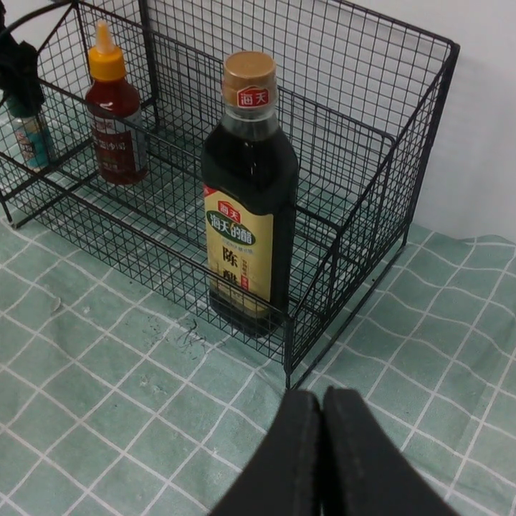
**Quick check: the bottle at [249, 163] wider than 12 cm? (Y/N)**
N

